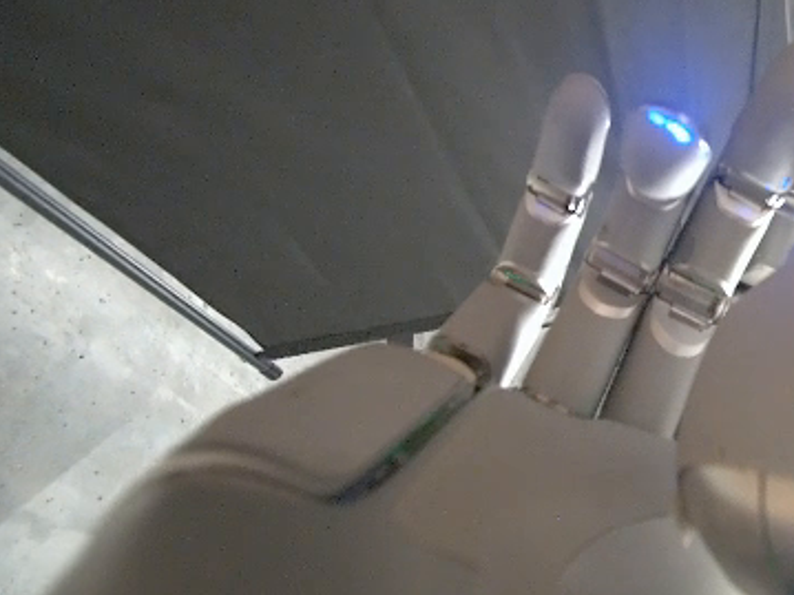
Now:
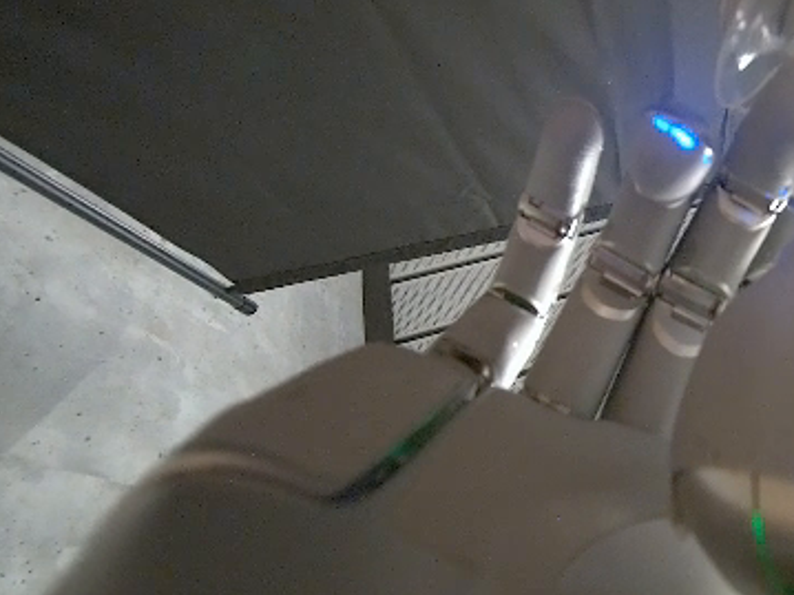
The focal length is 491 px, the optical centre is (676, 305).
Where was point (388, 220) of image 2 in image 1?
[415, 290]
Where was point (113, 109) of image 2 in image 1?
[181, 184]
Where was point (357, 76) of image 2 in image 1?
[399, 157]
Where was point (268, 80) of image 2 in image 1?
[320, 160]
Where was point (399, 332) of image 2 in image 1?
hidden
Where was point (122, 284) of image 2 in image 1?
[161, 346]
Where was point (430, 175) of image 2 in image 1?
[458, 249]
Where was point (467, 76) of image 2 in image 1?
[499, 159]
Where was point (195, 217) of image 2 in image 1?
[237, 284]
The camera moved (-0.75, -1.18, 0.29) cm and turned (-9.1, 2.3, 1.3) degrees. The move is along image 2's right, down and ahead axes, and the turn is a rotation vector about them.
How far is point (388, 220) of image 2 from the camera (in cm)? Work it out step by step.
Same point in image 1: (415, 290)
Lens distortion: small
With the camera's turn undone = (415, 290) rotated by (9.1, -2.3, -1.3) degrees = (383, 216)
Disparity in x = 383 - 388 = -5 px, too small to triangulate
Depth by eye ≈ 68.3 cm
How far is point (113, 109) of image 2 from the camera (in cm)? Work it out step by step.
Same point in image 1: (181, 184)
Lens distortion: small, but non-square pixels can throw off triangulation
Depth by eye ≈ 48.4 cm
